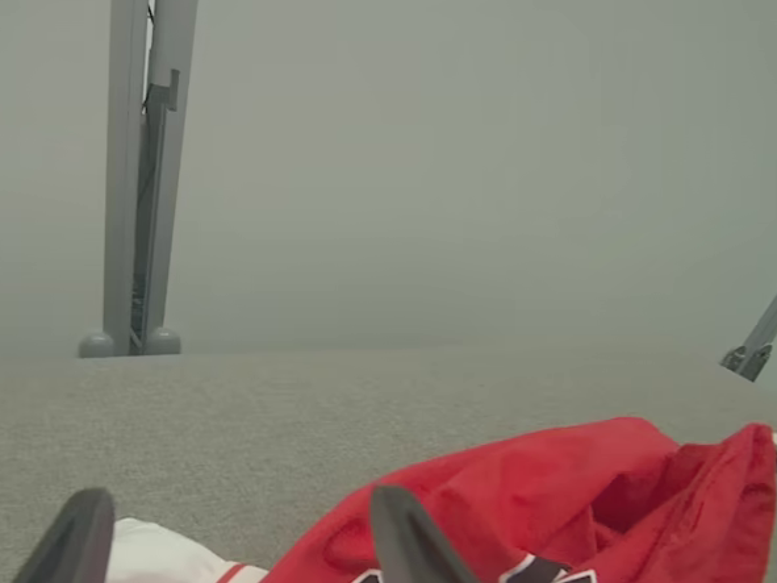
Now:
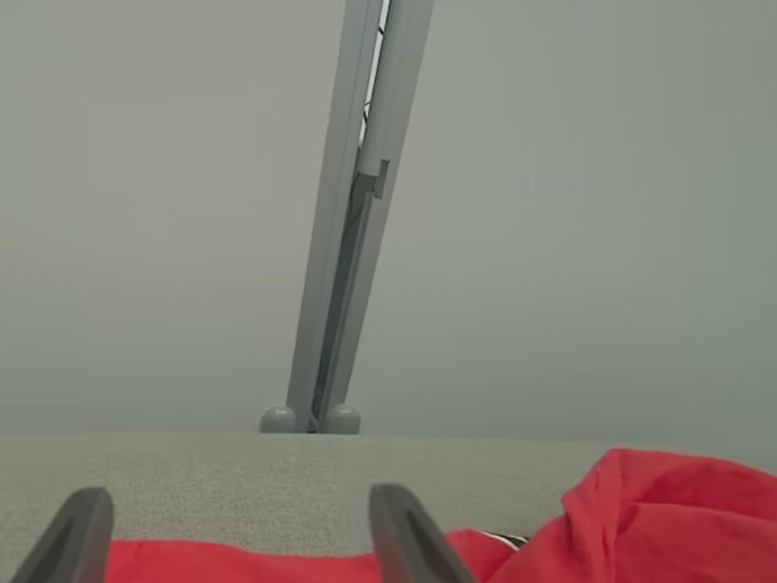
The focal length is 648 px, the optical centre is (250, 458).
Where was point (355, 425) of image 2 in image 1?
[177, 345]
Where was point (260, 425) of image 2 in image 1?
[80, 350]
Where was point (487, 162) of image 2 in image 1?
[278, 74]
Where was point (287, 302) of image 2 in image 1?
[90, 223]
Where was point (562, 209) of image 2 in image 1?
[354, 124]
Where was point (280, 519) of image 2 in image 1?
[64, 443]
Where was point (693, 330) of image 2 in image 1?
[481, 241]
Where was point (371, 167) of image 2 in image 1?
[162, 77]
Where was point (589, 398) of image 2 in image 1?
[395, 308]
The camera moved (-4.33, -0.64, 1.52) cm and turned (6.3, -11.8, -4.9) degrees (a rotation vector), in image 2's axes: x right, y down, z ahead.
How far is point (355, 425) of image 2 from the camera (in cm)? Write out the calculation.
Match in image 1: (177, 345)
Lens distortion: small
Corrected for the turn = (177, 345) rotated by (-6.3, 11.8, 4.9) degrees = (318, 417)
Shift in x = 318 − 355 = -37 px
Pixels from centre = 318 − 250 = 68 px
Depth = (focal length × move right − pixels from centre × move ahead) / shift = (648 × (-4.33) − 68 × 1.52) / (-37) = (-2805.84 − 103.36) / (-37) = -2909.2 / (-37) = 78.6 cm
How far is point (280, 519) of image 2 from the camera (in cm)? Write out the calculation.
Match in image 1: (64, 443)
Lens distortion: small
Corrected for the turn = (64, 443) rotated by (-6.3, 11.8, 4.9) degrees = (201, 504)
Shift in x = 201 − 280 = -79 px
Pixels from centre = 201 − 250 = -49 px
Depth = (focal length × move right − pixels from centre × move ahead) / shift = (648 × (-4.33) − (-49) × 1.52) / (-79) = (-2805.84 − (-74.48)) / (-79) = -2731.36 / (-79) = 34.6 cm
